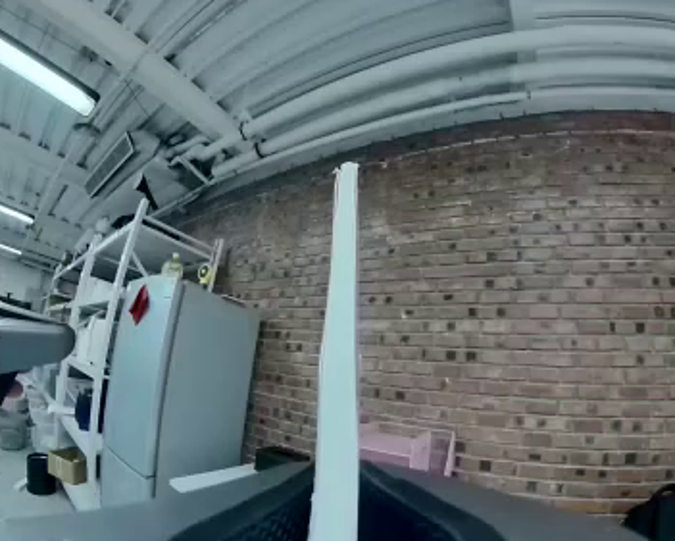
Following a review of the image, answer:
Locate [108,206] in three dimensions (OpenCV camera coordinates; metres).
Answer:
(-2.467, -0.760, 2.735)

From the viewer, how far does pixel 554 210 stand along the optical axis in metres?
1.073

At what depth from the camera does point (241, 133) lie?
5.606 ft

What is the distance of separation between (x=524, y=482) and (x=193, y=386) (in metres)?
1.376

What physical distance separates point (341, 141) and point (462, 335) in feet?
4.493

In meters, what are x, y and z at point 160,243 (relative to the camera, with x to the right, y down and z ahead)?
(-1.114, -0.195, 1.707)

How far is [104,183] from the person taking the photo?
2364 mm

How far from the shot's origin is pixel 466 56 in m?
1.079

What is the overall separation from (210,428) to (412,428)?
91.2 centimetres

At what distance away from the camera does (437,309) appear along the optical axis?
1173 millimetres

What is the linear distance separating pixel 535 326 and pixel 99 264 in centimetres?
302.5

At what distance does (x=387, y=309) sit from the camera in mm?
1283

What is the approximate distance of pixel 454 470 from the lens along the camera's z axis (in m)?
0.893

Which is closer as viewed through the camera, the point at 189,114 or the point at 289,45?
the point at 289,45

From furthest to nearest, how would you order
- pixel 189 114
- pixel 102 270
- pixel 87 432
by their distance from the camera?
1. pixel 102 270
2. pixel 189 114
3. pixel 87 432

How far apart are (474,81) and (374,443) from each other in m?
1.671

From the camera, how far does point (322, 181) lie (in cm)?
181.0

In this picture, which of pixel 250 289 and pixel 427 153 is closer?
pixel 427 153

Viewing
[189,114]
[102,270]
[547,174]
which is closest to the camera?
[547,174]

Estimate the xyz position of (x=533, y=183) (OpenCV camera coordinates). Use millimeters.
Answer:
(870, -413, 1162)

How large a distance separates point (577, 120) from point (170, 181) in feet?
9.207

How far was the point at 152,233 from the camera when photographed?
5.289 ft

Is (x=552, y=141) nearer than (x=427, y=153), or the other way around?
(x=552, y=141)
